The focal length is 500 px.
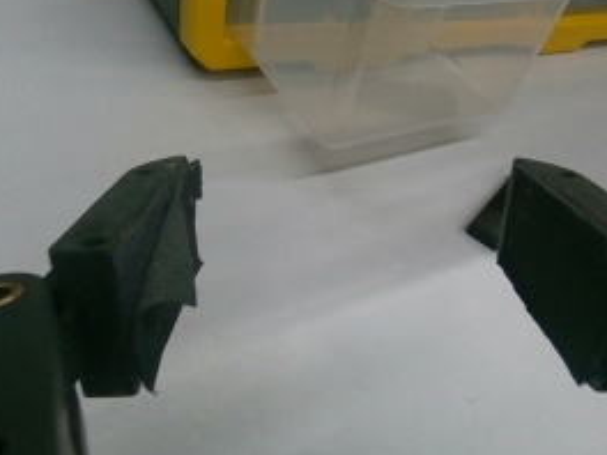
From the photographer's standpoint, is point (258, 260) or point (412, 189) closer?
point (258, 260)

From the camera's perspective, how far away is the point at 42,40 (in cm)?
26.5

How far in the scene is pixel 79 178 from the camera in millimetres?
200

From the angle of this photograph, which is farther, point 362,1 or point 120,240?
point 362,1

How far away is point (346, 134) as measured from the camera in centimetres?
20.2

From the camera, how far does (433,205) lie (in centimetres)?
22.7

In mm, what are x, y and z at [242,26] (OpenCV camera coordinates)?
(-28, -94, 235)

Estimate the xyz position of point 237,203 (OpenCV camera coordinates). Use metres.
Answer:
(-0.026, -0.010, 0.205)

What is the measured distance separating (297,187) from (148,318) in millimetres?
139

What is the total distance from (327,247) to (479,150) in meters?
0.122

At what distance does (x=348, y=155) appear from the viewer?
24.3cm

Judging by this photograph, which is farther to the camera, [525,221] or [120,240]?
[525,221]

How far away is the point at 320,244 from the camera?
0.647 feet

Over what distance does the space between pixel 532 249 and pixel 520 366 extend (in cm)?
9.3

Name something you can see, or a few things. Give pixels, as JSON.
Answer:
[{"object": "clear drawer", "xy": [435, 44]}]

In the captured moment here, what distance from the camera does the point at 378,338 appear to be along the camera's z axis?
0.171m

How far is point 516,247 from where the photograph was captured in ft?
0.339
